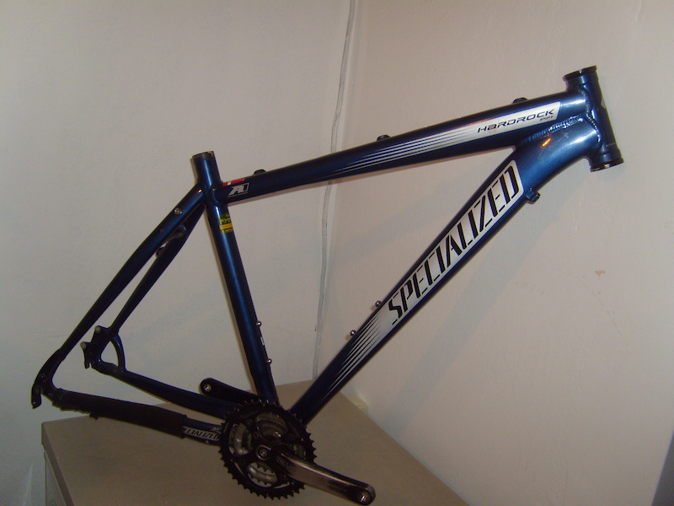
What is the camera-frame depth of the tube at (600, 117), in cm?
90.5
